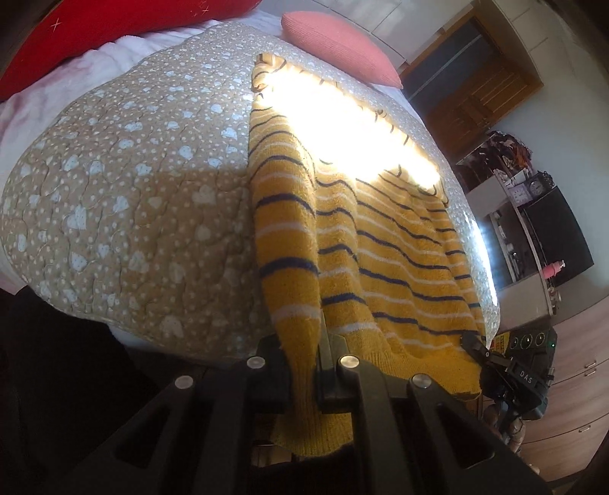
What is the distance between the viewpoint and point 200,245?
5.39 inches

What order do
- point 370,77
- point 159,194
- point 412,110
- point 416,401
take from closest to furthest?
point 416,401
point 159,194
point 370,77
point 412,110

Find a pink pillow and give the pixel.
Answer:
(343,46)

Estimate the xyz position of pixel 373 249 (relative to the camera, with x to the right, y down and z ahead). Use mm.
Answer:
(61, -5, 194)

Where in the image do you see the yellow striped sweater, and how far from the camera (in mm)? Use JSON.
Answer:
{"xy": [381, 259], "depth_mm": 191}

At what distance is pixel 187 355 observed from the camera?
11.1 centimetres

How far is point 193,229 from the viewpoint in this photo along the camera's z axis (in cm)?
13.7

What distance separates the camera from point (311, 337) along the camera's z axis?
8.3 centimetres

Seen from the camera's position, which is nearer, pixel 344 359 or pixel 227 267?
pixel 344 359

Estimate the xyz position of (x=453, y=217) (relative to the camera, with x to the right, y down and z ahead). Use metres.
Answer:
(0.330, -0.081, 0.429)

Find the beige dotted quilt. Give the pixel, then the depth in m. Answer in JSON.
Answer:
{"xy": [126, 198], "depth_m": 0.117}

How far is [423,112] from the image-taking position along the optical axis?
266.5cm

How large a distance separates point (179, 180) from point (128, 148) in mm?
55

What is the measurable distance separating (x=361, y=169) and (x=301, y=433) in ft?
0.878

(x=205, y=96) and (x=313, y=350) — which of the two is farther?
(x=205, y=96)

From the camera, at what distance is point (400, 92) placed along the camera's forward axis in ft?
3.251

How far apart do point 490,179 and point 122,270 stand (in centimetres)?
220.0

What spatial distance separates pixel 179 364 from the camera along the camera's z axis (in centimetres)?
10.8

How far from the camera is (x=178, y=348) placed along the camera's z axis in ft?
0.359

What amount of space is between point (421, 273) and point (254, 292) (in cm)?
16.9
